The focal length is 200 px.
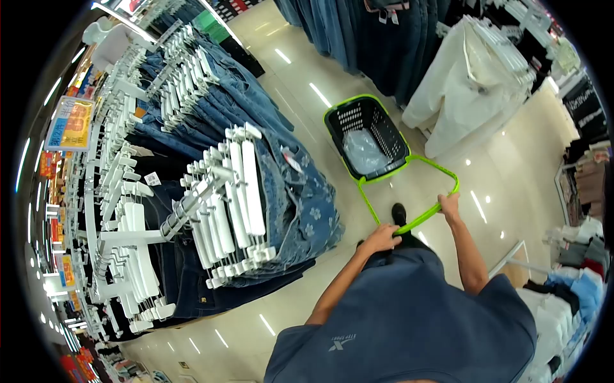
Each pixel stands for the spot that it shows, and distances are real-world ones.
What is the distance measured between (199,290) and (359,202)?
124.5 cm

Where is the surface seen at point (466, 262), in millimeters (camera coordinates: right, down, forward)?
(378, 143, 374)

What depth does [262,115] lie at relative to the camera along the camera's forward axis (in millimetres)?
714

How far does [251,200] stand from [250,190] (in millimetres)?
21

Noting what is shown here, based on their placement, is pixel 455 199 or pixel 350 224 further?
pixel 350 224

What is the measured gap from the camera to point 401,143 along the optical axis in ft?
3.456

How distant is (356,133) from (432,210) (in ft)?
3.611

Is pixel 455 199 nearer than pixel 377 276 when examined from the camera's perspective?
No

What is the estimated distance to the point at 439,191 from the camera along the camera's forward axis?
52.23 inches

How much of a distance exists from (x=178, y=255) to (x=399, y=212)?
1.336 m

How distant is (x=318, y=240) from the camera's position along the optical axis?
0.565 metres

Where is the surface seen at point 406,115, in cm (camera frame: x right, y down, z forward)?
(66.9, -67.9, 125.8)

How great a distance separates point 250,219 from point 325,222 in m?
0.317

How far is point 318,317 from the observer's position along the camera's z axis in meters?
0.406

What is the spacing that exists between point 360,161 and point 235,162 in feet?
3.920

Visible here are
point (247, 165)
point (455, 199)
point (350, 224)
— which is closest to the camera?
point (247, 165)

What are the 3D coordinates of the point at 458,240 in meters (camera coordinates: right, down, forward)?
(0.387, 0.096, 0.429)

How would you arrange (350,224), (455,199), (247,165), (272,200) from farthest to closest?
1. (350,224)
2. (455,199)
3. (272,200)
4. (247,165)

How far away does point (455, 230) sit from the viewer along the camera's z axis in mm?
451

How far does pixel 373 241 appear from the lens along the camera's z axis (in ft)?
1.801

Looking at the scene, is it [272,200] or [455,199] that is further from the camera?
[455,199]

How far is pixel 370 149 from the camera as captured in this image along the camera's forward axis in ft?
4.819

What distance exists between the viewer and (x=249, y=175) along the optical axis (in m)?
0.374
